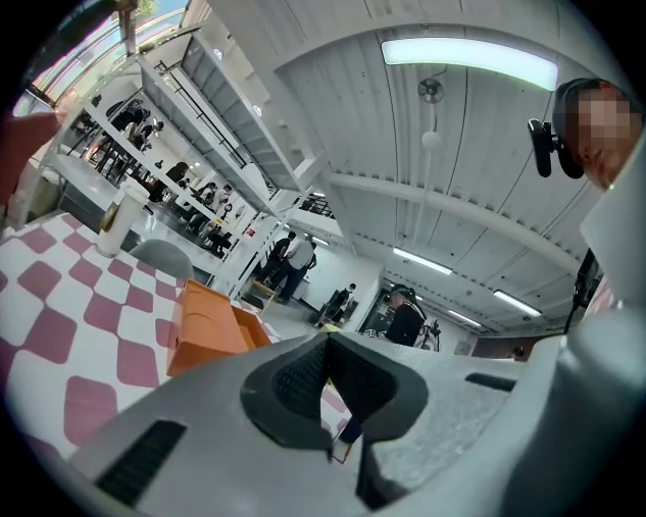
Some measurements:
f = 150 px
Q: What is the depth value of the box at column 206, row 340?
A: 21cm
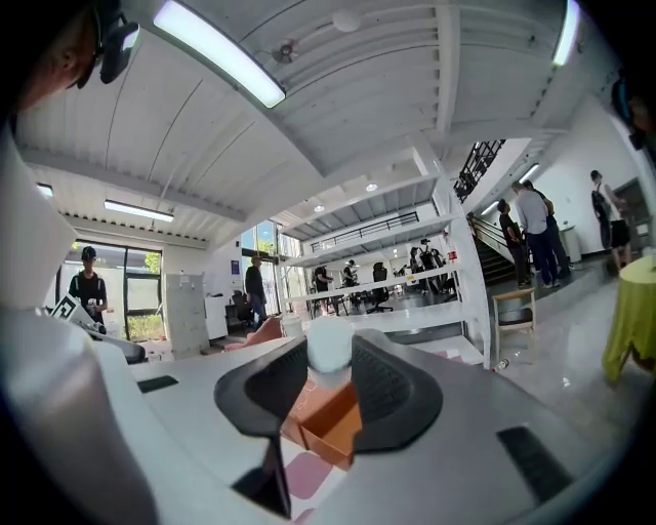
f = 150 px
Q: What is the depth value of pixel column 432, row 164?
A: 157cm
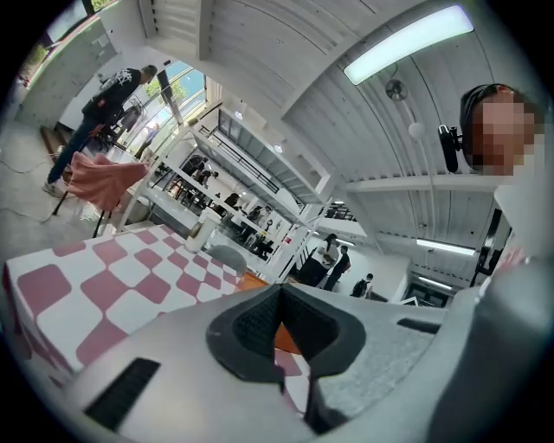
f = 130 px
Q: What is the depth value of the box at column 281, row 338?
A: 27cm
